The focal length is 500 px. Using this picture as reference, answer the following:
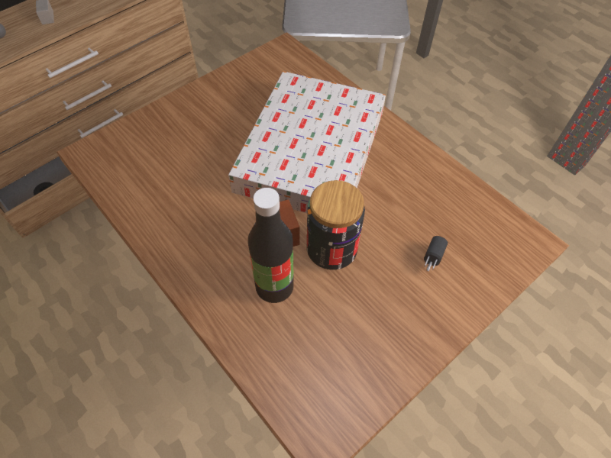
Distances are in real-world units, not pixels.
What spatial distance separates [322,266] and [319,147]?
0.217m

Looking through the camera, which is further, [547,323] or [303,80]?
[547,323]

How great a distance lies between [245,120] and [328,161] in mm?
221

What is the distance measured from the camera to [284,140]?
874mm

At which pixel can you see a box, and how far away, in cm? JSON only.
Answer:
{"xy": [307, 139], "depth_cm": 87.5}

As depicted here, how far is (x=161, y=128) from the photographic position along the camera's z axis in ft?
3.133

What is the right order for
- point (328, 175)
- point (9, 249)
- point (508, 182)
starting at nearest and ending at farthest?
point (328, 175) < point (9, 249) < point (508, 182)

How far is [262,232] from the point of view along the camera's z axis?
2.033ft

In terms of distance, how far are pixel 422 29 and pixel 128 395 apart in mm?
1890

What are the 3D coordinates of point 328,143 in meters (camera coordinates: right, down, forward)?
(0.040, -0.151, 0.871)

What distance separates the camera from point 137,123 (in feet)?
3.156

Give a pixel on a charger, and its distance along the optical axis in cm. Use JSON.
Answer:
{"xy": [435, 252], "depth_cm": 77.1}

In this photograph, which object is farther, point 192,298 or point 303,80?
point 303,80

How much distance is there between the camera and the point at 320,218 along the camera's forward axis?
685 millimetres

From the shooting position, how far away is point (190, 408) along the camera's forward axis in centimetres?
145.4

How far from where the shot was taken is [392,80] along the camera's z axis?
72.13 inches

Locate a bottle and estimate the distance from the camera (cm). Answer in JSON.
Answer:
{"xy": [270, 249], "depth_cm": 63.4}

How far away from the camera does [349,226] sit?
27.36 inches

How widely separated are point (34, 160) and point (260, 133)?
1052mm

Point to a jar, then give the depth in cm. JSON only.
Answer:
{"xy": [334, 224], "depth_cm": 68.3}

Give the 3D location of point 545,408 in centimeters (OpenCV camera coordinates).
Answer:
(70.9, 52.9, 146.5)
